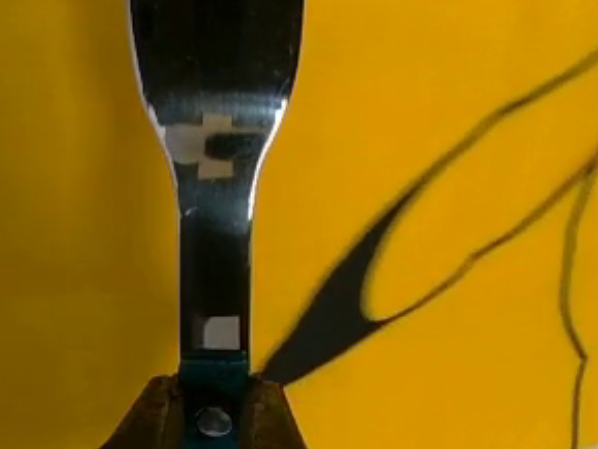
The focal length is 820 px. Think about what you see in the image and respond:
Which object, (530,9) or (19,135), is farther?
(530,9)

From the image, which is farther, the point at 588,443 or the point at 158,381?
the point at 588,443

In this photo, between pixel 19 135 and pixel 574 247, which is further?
pixel 574 247

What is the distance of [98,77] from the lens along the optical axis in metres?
0.146

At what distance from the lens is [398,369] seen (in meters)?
0.216

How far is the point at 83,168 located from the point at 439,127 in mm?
75

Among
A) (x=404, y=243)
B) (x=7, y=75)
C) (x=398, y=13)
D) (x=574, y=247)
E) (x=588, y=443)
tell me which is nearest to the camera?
(x=7, y=75)

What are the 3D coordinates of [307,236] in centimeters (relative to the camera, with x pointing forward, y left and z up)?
(18.2, -0.2, -0.3)

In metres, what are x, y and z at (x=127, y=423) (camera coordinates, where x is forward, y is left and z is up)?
(0.113, 0.025, -0.028)

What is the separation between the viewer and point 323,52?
0.522ft

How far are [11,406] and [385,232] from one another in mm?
94

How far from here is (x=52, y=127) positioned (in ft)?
0.485

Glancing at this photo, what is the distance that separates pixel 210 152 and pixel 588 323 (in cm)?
15.2

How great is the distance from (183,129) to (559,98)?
0.100m

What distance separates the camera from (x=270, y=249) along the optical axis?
7.08 inches

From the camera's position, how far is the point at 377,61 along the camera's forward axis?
0.538 feet

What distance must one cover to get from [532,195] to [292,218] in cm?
6.0

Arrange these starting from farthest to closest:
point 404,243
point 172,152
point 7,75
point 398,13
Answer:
point 404,243
point 398,13
point 7,75
point 172,152

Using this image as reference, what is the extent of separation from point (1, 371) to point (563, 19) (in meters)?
0.140

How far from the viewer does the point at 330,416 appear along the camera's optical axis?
0.712ft

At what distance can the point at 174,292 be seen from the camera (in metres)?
0.177

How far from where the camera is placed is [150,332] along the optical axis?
0.180 metres

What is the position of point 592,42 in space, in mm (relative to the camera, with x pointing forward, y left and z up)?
(179, -61, 38)
